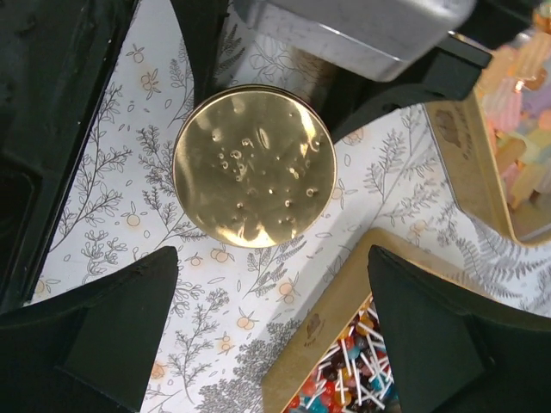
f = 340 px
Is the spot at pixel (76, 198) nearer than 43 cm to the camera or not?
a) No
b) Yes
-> b) Yes
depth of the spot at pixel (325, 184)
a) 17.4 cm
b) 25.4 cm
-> a) 17.4 cm
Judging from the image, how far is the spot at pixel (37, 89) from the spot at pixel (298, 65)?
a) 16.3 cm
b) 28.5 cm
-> a) 16.3 cm
